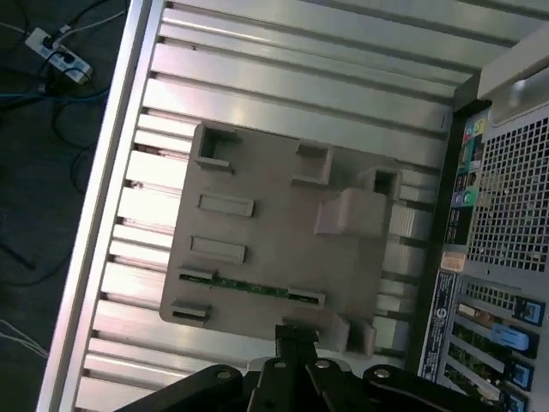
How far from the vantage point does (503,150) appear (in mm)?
285

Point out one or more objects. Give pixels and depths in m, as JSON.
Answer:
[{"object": "grey fixture plate", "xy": [267, 215], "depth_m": 0.348}, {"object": "floor", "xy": [34, 163], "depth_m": 1.140}]

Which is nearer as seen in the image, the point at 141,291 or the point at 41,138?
the point at 141,291

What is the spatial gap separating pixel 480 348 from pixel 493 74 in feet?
0.760

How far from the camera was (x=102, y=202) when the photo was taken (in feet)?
1.166

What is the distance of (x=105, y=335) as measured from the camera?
352mm

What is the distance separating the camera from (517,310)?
0.230 metres

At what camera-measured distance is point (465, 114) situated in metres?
0.339

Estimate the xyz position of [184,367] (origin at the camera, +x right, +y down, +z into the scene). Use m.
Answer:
(-0.091, 0.161, 0.347)

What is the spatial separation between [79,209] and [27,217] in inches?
6.94

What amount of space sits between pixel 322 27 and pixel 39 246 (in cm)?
117.6

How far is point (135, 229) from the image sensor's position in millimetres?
354

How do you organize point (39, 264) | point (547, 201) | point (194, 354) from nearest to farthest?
point (547, 201), point (194, 354), point (39, 264)

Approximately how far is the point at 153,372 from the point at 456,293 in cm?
31.6

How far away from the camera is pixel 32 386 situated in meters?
1.124

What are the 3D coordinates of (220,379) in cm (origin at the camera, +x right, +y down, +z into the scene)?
(-1.7, 5.5, 11.0)

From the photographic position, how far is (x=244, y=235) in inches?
13.65

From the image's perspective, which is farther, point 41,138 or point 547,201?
point 41,138
